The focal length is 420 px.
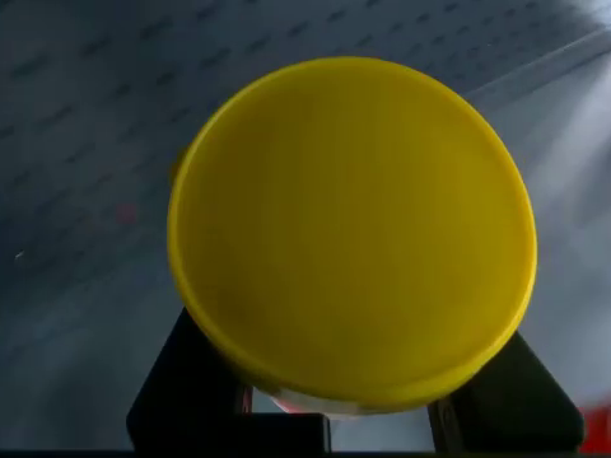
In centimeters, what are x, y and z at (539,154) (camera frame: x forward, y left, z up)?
(44.9, -24.7, 7.9)

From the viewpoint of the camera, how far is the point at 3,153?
0.21 meters

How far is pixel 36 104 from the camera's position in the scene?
0.659 feet

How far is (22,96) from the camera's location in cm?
19.4

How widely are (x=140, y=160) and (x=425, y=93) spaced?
8.69 inches

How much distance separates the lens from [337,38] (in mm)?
277

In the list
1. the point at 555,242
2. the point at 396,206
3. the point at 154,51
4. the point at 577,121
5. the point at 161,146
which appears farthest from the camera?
the point at 577,121

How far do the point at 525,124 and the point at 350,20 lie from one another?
0.29 m

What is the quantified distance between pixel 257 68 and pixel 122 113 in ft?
0.28

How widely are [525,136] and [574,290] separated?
0.600 ft

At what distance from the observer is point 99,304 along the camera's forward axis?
0.33 m

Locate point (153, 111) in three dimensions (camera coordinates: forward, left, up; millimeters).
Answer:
(241, 87, 67)

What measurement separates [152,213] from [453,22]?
27.2 centimetres

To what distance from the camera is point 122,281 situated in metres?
0.33

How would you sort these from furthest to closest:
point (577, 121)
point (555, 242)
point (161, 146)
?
point (577, 121)
point (555, 242)
point (161, 146)

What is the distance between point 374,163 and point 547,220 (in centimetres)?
38.9

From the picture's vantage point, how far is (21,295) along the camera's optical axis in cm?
28.4

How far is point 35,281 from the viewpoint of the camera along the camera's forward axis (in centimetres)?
28.4

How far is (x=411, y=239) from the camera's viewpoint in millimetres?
74

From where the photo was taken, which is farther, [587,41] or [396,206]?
[587,41]

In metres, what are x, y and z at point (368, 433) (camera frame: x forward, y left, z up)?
(0.301, -0.046, -0.147)

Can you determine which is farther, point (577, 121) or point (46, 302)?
point (577, 121)

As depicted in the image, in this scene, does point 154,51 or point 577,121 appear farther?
point 577,121
